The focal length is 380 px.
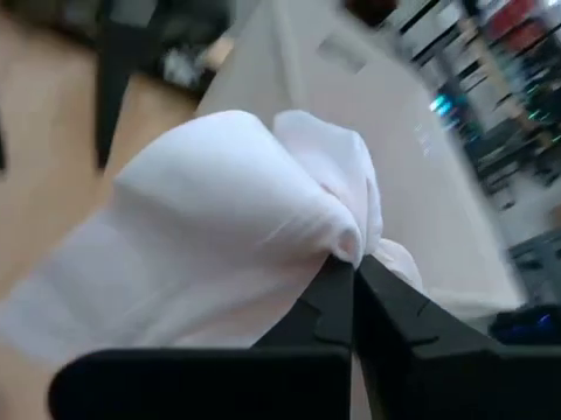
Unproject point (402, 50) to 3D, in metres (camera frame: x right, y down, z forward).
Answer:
(1.177, -1.535, 3.541)

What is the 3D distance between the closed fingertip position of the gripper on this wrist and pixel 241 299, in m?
0.031

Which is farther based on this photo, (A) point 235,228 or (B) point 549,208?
(B) point 549,208

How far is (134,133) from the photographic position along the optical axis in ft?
1.541

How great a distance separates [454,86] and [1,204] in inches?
130.93

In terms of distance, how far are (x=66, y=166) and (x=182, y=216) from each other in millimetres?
346

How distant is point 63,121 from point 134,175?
1.202 feet

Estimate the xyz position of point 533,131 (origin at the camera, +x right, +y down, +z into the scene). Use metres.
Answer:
(2.010, -0.627, 2.836)

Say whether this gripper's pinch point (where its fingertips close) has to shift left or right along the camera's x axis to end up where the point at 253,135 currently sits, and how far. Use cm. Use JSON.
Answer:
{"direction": "left", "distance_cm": 2.7}

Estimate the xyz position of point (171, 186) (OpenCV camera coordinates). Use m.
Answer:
(-0.031, -0.007, 0.113)

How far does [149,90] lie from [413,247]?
0.414 metres

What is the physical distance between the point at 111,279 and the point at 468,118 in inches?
130.93

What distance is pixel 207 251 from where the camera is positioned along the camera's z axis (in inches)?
4.43

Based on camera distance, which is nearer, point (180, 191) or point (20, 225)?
point (180, 191)

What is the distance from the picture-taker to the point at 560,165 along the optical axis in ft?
11.262

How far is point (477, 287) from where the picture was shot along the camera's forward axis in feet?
1.387

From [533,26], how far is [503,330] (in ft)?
8.780

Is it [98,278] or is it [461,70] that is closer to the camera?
[98,278]

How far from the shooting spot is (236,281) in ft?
0.364

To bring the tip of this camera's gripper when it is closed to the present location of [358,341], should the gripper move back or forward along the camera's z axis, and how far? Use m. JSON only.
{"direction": "back", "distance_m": 0.023}

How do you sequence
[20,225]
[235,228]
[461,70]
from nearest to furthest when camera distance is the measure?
1. [235,228]
2. [20,225]
3. [461,70]

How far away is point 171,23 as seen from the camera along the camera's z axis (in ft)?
0.673

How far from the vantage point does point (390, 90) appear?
55.8 centimetres

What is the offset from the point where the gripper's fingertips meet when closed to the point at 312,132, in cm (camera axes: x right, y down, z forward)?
(-0.9, -4.3, 0.8)

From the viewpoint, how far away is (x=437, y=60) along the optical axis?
10.812 ft

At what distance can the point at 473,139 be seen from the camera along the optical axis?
2854 mm

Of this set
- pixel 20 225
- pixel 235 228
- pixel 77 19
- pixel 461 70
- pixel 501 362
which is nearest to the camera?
pixel 501 362
